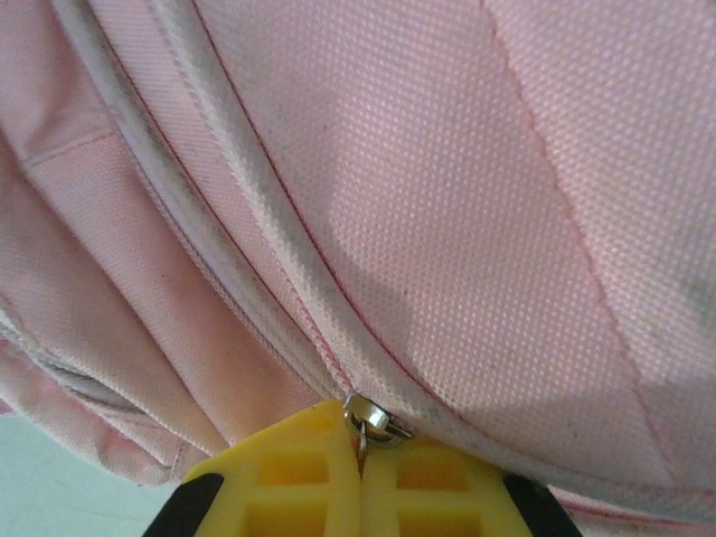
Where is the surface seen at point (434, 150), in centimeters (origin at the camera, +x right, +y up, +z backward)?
(1.0, 1.5, -5.6)

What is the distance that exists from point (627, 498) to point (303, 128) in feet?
0.233

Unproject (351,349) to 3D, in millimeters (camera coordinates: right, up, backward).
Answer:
(-1, -13, -69)

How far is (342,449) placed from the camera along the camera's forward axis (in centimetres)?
7.1

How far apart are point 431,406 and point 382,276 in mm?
22

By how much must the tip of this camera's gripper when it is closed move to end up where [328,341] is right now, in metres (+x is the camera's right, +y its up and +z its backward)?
(-0.006, 0.022, 0.021)

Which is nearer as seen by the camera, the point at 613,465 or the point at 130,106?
the point at 613,465

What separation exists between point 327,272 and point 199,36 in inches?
1.52

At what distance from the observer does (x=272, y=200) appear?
6.7 centimetres

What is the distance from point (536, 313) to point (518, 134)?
24 millimetres

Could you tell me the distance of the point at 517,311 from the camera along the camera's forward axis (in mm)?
61

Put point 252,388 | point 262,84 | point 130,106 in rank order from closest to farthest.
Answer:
point 262,84
point 130,106
point 252,388

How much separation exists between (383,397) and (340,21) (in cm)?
5.4

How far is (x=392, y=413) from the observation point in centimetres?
7.0

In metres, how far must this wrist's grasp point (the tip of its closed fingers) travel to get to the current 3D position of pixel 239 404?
0.033

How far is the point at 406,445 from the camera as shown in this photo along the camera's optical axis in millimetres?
72

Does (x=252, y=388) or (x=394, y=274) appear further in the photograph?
(x=252, y=388)

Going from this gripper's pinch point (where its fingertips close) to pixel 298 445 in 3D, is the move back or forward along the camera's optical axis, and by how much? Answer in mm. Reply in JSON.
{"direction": "back", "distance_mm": 22}

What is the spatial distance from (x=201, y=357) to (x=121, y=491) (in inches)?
3.56

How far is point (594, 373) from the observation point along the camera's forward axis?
0.062 m

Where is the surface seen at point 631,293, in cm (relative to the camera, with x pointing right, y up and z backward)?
(3.5, -0.3, -5.6)

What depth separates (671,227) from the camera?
51 mm

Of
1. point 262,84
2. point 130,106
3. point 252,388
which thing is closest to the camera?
point 262,84

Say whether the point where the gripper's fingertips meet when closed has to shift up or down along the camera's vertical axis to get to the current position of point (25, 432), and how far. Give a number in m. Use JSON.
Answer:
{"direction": "down", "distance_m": 0.025}

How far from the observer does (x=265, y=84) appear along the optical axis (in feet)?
0.201

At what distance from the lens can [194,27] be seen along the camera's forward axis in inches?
2.43
